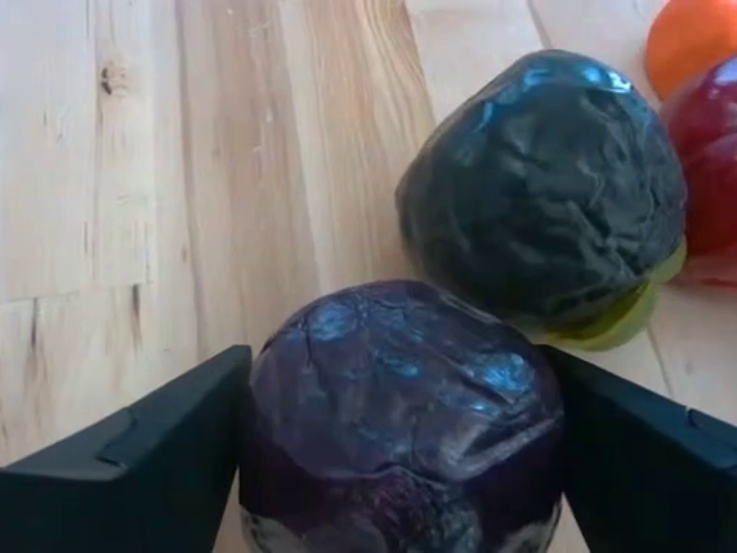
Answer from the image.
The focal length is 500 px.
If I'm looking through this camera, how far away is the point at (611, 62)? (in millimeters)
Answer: The depth is 168 millimeters.
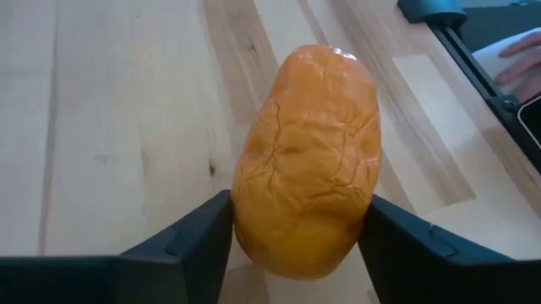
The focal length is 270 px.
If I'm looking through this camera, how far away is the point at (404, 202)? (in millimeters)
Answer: The depth is 146 millimeters.
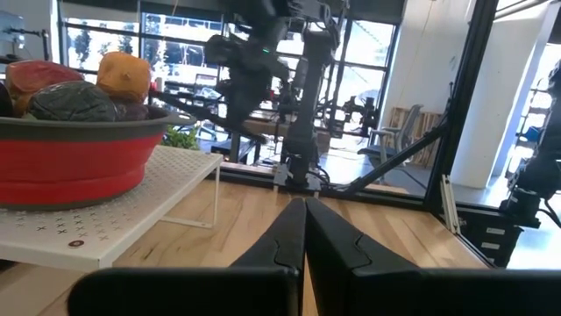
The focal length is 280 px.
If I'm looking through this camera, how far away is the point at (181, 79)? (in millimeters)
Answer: The depth is 4563 millimeters.
